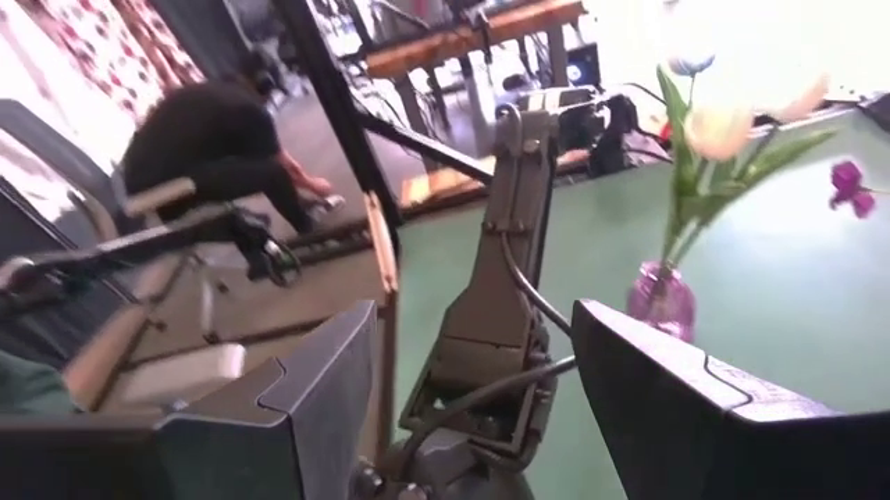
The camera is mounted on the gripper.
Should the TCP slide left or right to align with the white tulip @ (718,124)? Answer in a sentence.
In this image, the white tulip @ (718,124) sits on the gripper's right.
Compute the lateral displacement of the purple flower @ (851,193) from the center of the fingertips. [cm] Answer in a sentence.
Centering the tool tip on the purple flower @ (851,193) calls for a sideways translation of 23.2 cm right.
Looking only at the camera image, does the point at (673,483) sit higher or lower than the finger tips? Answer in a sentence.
The point at (673,483) is lower in the camera image.
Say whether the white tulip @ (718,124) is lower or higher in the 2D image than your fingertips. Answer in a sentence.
In the 2D image, the white tulip @ (718,124) appears higher than the fingertips.
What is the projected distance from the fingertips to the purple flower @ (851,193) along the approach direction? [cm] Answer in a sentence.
The forward offset of the purple flower @ (851,193) from the gripper's fingertips along the gripper's axis is 16.5 cm.
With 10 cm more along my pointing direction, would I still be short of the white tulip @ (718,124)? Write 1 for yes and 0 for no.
1
